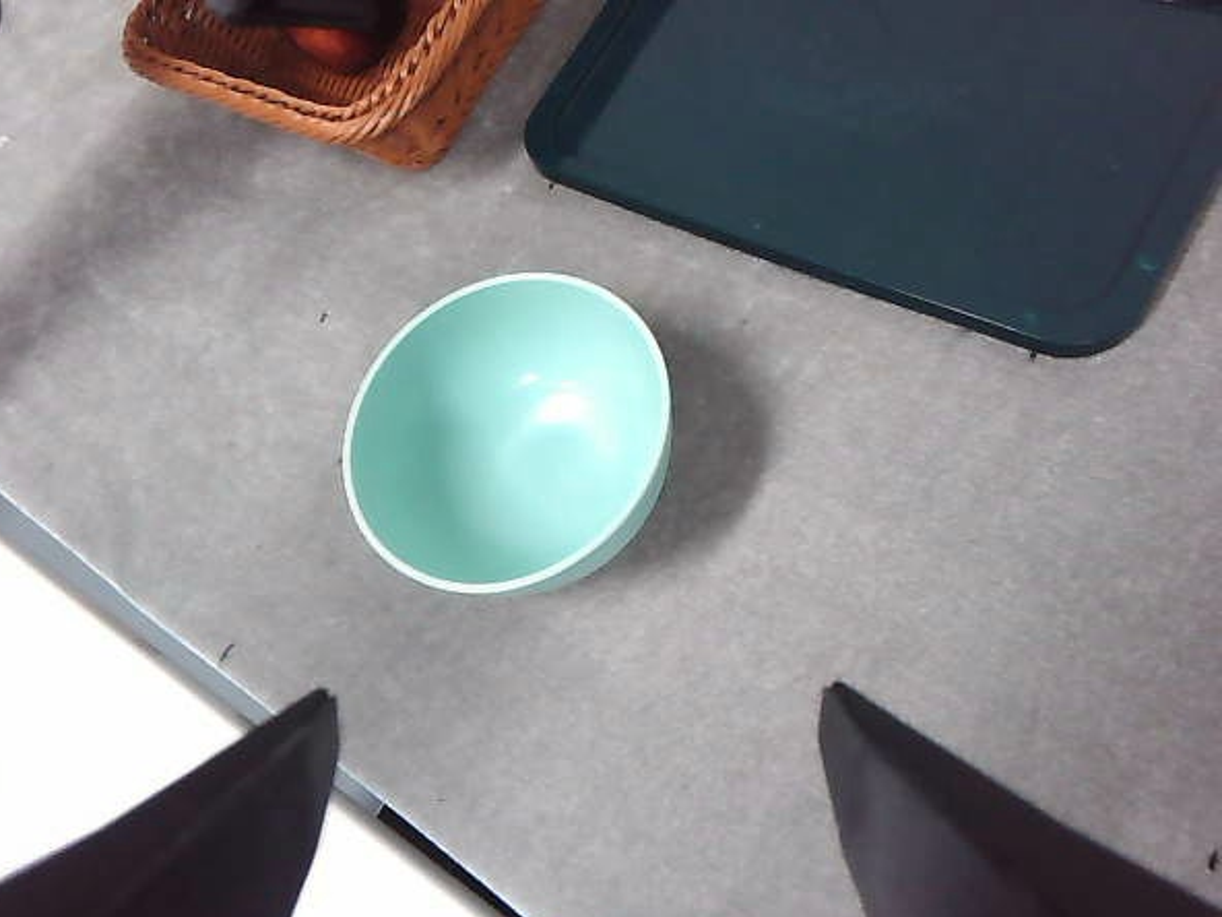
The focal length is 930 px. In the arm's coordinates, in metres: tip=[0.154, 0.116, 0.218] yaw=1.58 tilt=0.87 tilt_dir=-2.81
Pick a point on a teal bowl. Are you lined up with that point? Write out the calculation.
Teal bowl: at (508, 428)
Where the gripper would land, going straight down: (798, 844)
Offset right in the picture ≈ -0.096 m
Offset up in the picture ≈ 0.156 m
Picture right, in the arm's axes = (cos(yaw), sin(yaw)) = (cos(1.58), sin(1.58)) = (-0.009, 1.000)
Picture up, in the arm's axes = (-sin(yaw), cos(yaw)) = (-1.000, -0.009)
Move = offset right · picture right + offset up · picture up = -0.096 · (-0.009, 1.000) + 0.156 · (-1.000, -0.009) = (-0.155, -0.097) m
Goal = tip + move = (0.154, 0.116) + (-0.155, -0.097) = (-0.001, 0.019) m
Length of the move = √((-0.155)² + (-0.097)²) = 0.183 m
Lined up (within 0.02 m)? 0.183 ≥ 0.02, so no
